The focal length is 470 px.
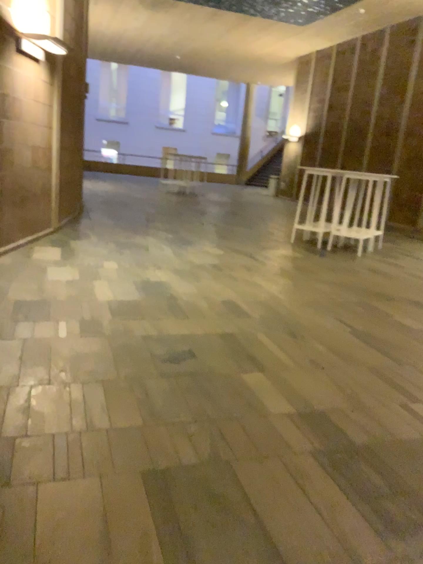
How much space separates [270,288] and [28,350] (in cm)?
250

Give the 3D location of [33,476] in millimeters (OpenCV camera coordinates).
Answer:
(-651, 733, 1734)

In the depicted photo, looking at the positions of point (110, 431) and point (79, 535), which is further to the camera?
point (110, 431)

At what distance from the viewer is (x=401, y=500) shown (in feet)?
5.94

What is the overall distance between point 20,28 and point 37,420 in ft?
14.2

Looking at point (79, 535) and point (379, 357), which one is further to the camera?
point (379, 357)

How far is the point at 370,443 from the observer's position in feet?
7.15

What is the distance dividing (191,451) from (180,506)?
1.09ft

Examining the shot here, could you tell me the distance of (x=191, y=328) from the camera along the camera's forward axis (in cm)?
337

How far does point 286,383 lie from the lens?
2691 mm

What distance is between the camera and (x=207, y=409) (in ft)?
7.58

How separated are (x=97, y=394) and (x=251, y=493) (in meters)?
0.95

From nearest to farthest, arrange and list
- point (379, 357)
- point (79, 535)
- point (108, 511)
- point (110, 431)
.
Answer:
point (79, 535) → point (108, 511) → point (110, 431) → point (379, 357)

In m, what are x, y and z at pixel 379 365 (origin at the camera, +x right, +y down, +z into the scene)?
(1.09, 0.58, 3.07)

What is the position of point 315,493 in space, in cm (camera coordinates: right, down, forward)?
(40, 83, 180)

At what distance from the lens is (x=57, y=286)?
395cm

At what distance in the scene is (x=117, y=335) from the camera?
3104mm

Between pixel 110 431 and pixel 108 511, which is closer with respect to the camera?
pixel 108 511

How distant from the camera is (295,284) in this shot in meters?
4.88

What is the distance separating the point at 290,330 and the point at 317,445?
4.89 feet

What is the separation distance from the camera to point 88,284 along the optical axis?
409 centimetres

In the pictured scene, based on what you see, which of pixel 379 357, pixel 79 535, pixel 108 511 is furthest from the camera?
pixel 379 357

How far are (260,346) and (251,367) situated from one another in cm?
37
